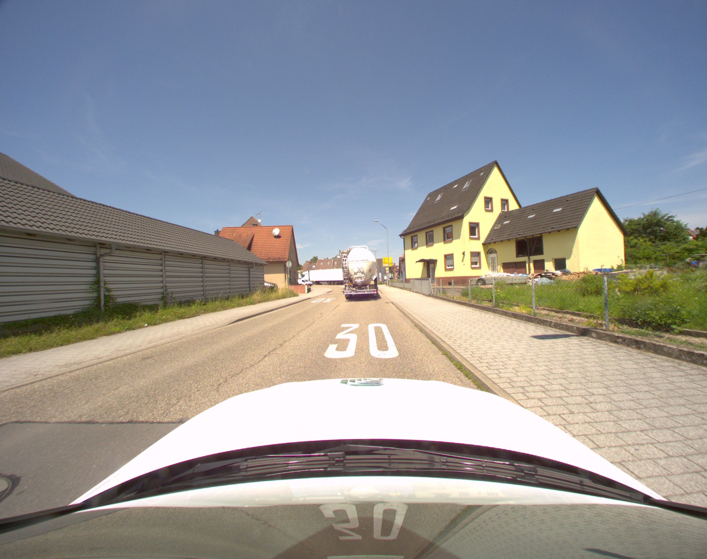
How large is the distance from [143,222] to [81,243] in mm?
5366

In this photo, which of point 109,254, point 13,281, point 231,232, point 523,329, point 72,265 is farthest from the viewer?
point 231,232

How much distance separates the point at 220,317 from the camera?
35.8 ft

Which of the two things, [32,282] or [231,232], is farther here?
[231,232]

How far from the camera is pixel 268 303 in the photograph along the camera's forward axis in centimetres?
1742

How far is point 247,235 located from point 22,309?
28756mm

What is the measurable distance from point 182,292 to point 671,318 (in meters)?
16.8

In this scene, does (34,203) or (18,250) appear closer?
(18,250)

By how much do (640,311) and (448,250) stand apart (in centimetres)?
2175

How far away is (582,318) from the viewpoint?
271 inches

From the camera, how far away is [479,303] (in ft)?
36.9

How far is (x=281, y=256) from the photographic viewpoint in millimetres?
32484

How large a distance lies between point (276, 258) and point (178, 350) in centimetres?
2694

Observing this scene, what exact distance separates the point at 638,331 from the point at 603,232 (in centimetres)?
2048

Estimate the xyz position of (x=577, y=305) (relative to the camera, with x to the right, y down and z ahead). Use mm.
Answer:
(6302, 789, 7604)

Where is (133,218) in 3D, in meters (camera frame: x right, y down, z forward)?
(-10.84, -2.83, 12.76)

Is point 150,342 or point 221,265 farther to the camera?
point 221,265

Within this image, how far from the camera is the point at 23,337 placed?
6.38m

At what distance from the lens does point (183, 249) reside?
12.9 meters

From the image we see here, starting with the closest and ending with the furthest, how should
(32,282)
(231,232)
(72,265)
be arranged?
(32,282), (72,265), (231,232)

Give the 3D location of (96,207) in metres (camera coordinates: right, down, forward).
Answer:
(-11.15, -2.94, 11.26)

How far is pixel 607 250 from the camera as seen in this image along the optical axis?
65.7ft

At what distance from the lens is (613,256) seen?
20290 mm
